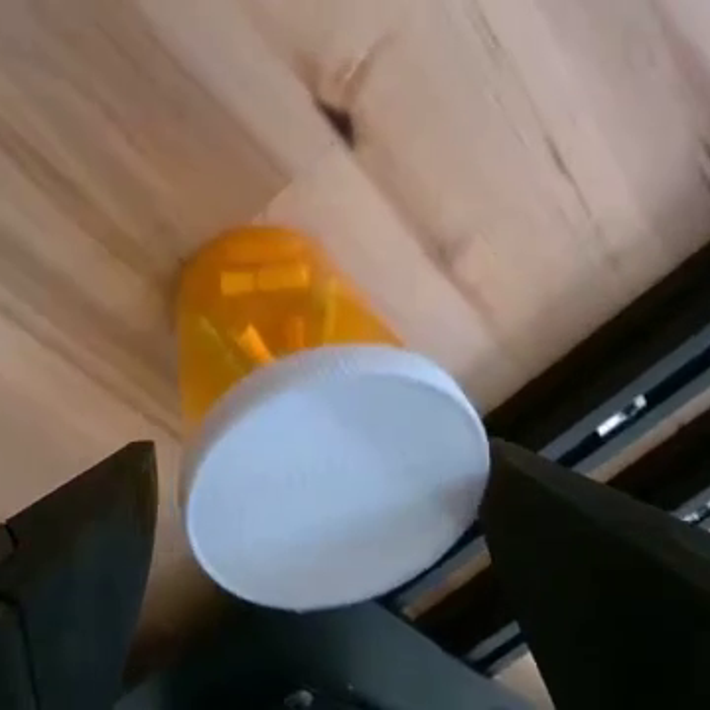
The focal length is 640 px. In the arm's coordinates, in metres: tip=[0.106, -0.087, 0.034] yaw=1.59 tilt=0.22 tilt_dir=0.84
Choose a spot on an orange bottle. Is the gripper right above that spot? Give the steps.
Orange bottle: at (300, 444)
Where the gripper would land: (328, 464)
Offset right in the image ≈ -0.010 m
Offset up in the image ≈ 0.018 m
Image right, in the arm's axes = (cos(yaw), sin(yaw)) = (cos(1.59), sin(1.59)) = (-0.019, 1.000)
Image up, in the arm's axes = (-sin(yaw), cos(yaw)) = (-1.000, -0.019)
Move = offset right × image right + offset up × image up = -0.010 × (-0.019, 1.000) + 0.018 × (-1.000, -0.019) = (-0.018, -0.010) m
Goal = tip + move = (0.106, -0.087) + (-0.018, -0.010) = (0.088, -0.097) m
Length of the move = √((-0.018)² + (-0.010)²) = 0.021 m
Lined up (within 0.02 m)? 0.021 ≥ 0.02, so no
